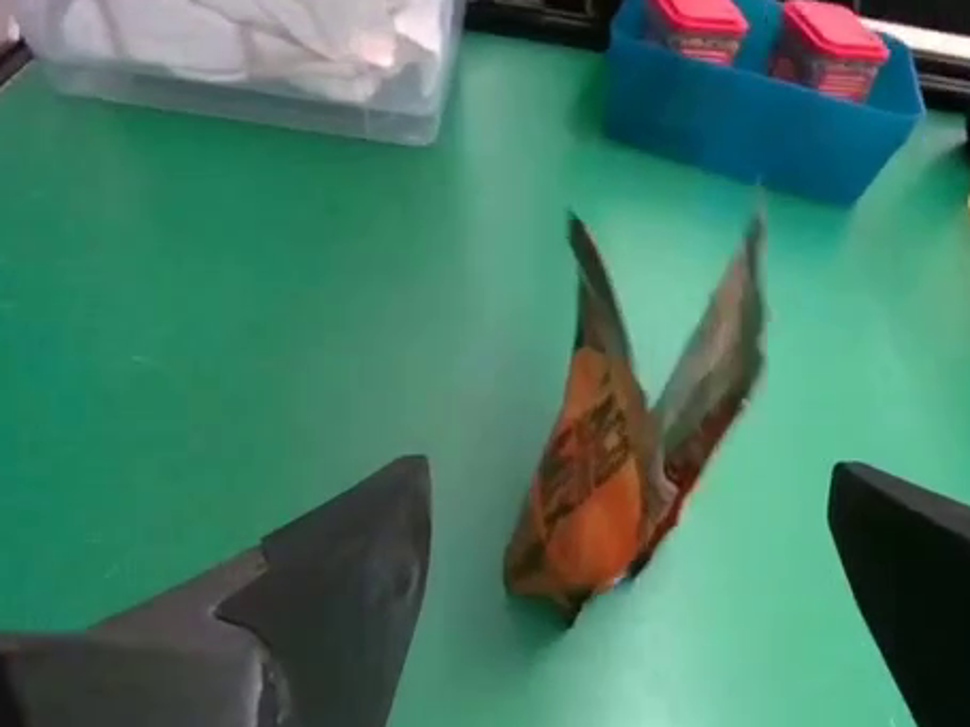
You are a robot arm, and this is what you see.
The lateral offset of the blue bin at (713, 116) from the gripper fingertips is 73 mm right.
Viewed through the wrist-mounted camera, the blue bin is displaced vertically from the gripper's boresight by 52 mm up.
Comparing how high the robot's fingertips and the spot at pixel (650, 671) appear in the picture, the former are higher.
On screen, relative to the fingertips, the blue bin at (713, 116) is higher.
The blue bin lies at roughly 415 mm from the camera.
